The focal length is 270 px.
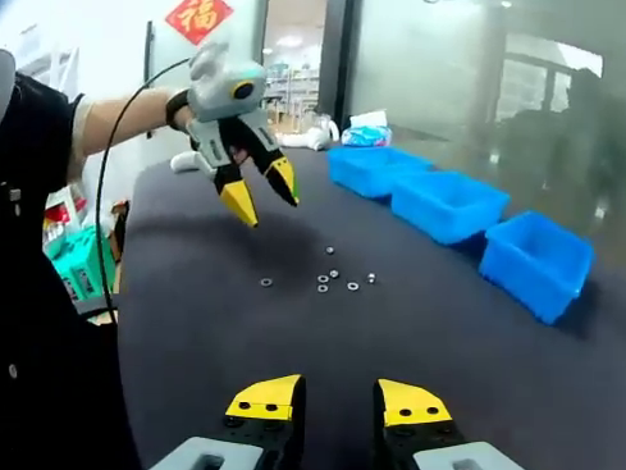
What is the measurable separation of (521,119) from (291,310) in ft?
1.928

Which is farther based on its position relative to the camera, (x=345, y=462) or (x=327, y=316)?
(x=327, y=316)

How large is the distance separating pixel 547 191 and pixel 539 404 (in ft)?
1.578

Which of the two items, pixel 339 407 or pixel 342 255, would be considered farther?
pixel 342 255

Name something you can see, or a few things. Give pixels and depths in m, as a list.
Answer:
- tissue box (365, 132): 0.718 m

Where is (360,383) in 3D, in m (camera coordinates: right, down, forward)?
(0.029, 0.096, 0.154)

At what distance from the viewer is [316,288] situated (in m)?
0.234

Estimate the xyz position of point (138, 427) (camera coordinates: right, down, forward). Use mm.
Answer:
(-114, 115, 110)

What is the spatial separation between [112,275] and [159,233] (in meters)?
1.353

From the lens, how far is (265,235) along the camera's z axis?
31.3cm

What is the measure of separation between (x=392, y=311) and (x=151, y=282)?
0.228m

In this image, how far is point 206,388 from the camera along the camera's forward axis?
145 millimetres

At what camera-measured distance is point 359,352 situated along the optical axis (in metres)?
0.175

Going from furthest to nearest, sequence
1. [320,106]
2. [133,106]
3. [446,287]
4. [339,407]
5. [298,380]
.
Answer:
[320,106]
[133,106]
[446,287]
[339,407]
[298,380]

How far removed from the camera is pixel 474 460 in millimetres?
41

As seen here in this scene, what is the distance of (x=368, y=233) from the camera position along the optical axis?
0.324m

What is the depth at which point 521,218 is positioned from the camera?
277 millimetres

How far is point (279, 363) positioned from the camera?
167 mm
